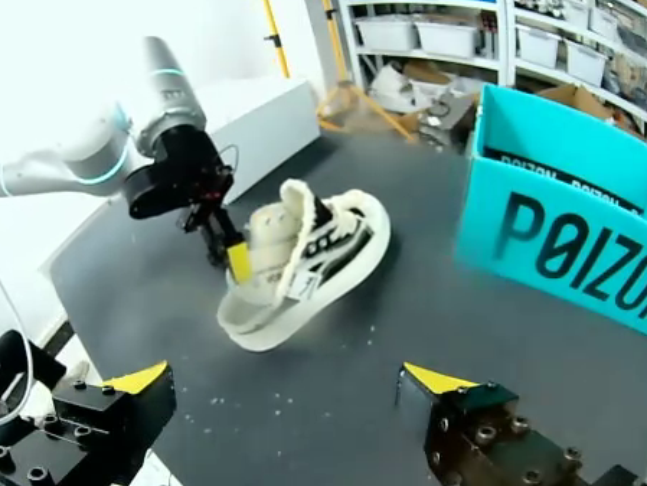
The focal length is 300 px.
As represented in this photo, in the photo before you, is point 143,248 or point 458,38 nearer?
point 143,248

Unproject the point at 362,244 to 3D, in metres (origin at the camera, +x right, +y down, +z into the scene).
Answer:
(0.047, 0.001, 0.368)

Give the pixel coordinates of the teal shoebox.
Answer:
[591, 244]

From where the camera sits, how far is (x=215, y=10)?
1374mm

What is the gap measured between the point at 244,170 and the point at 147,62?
286 millimetres

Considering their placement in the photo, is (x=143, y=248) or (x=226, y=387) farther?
(x=143, y=248)

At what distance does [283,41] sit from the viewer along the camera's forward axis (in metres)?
1.94

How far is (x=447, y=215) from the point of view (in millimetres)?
439

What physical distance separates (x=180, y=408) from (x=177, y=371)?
0.05 metres

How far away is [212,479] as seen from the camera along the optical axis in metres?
0.22

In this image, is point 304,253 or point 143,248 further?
point 143,248

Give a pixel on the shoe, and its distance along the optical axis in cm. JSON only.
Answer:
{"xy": [310, 258], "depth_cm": 32.7}

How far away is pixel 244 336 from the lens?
0.31 metres

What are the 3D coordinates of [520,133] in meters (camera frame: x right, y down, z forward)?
(0.363, -0.202, 0.443)

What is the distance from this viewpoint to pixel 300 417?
269mm

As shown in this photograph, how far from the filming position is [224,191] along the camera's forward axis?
0.30 metres

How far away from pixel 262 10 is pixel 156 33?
80.3cm

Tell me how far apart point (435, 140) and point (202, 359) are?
5.800ft

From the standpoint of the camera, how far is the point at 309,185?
548 mm
